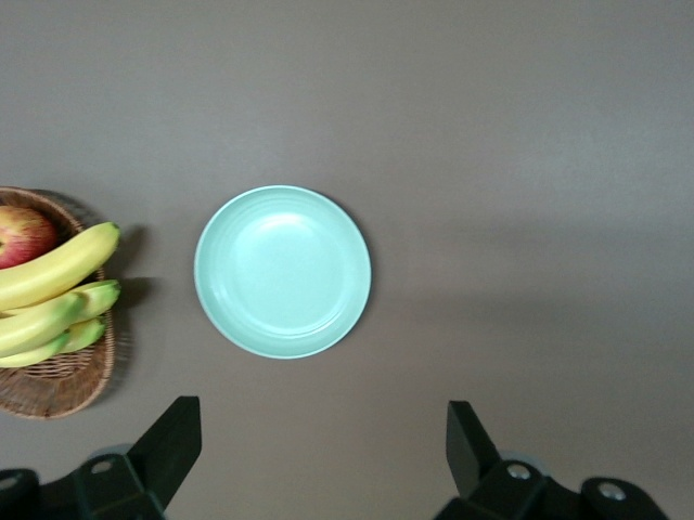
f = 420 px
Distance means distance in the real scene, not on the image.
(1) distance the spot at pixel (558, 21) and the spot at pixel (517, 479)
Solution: I get 48.8 centimeters.
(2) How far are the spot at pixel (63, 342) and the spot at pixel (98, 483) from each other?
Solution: They're about 43.1 centimeters apart.
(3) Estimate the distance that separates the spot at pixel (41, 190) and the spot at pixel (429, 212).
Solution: They're about 45.6 centimeters apart.
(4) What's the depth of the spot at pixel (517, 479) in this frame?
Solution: It's 10.1 centimeters away.
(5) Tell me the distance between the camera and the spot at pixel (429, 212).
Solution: Maybe 47.7 centimeters.
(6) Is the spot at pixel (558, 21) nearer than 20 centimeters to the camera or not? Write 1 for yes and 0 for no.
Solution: 0
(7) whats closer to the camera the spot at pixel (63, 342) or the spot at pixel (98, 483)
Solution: The closer one is the spot at pixel (98, 483).
